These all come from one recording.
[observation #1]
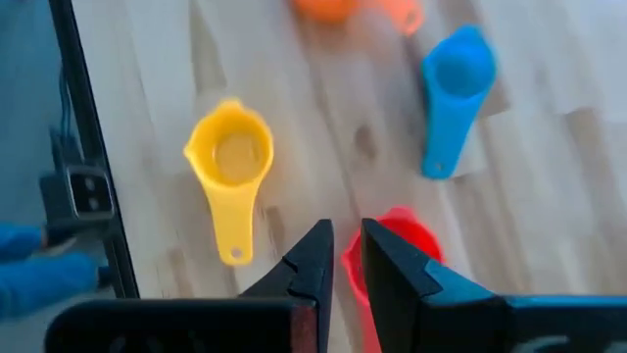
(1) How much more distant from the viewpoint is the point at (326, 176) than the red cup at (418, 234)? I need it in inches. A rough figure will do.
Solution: ~2 inches
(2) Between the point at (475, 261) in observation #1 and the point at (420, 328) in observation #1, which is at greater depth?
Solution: the point at (475, 261) in observation #1
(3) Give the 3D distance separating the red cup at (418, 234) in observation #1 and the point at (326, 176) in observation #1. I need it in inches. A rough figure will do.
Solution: ~4 inches
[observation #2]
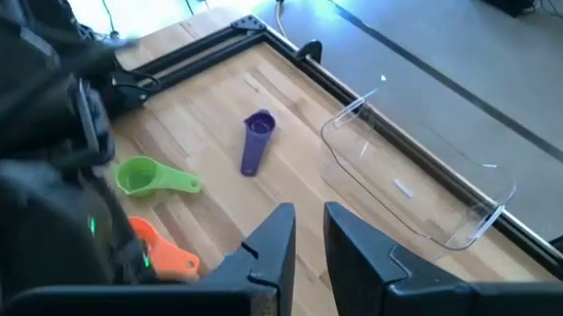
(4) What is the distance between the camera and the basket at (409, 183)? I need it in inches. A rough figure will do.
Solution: ~23 inches
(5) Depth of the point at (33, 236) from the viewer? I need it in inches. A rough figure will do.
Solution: ~6 inches
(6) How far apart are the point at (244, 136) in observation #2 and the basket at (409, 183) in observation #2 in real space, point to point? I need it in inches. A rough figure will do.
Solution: ~12 inches
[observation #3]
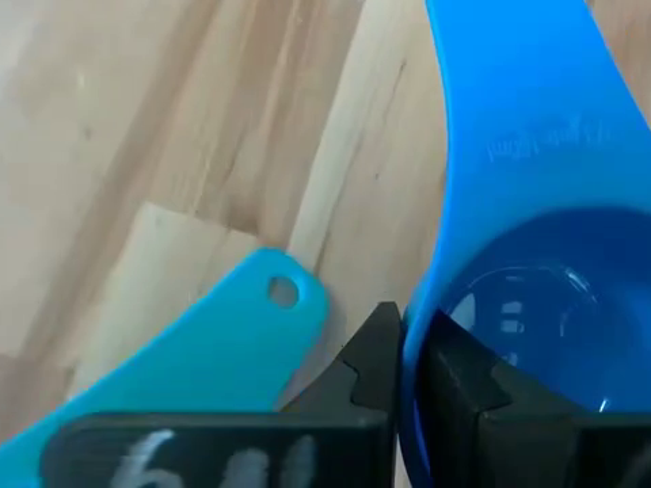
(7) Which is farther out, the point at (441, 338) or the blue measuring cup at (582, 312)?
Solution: the blue measuring cup at (582, 312)
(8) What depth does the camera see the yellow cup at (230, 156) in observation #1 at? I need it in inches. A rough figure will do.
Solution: ~12 inches
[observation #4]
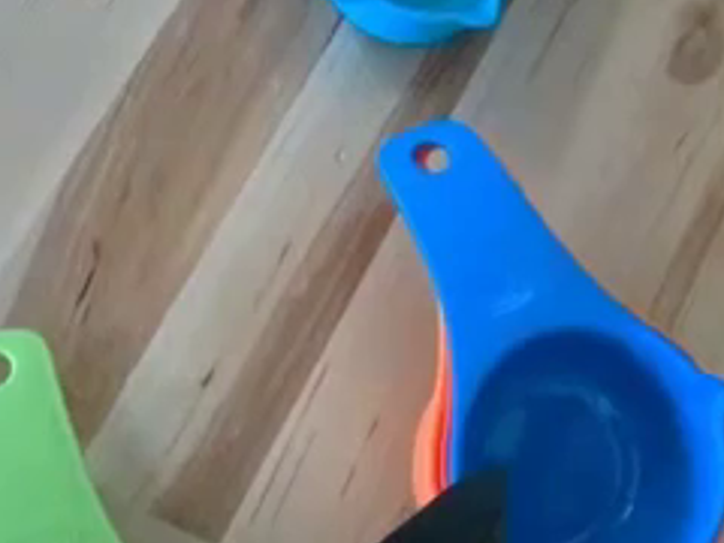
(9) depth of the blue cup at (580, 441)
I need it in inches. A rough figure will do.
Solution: ~11 inches
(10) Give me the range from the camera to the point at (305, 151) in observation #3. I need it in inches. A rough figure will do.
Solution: ~6 inches
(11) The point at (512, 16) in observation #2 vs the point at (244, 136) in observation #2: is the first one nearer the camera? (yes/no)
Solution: no
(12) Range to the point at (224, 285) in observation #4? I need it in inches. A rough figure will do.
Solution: ~12 inches
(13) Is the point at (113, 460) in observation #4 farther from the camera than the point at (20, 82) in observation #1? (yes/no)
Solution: no
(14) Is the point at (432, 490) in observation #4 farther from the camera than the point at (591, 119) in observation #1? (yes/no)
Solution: no
